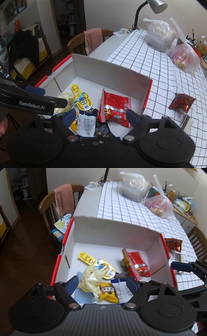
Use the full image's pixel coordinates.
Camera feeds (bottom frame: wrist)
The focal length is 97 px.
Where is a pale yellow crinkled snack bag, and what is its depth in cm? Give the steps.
Position in the image: (92, 279)
Edges: (81, 275), (100, 282)
Size in pixels = √((100 − 81)² + (282 − 275)²) = 20 px
Physical size ≈ 4.4 cm
Depth = focal length × physical size / size in pixels = 97 × 4.4 / 20 = 21.3 cm
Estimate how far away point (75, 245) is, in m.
0.316
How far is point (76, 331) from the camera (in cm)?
3.6
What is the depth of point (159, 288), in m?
0.081
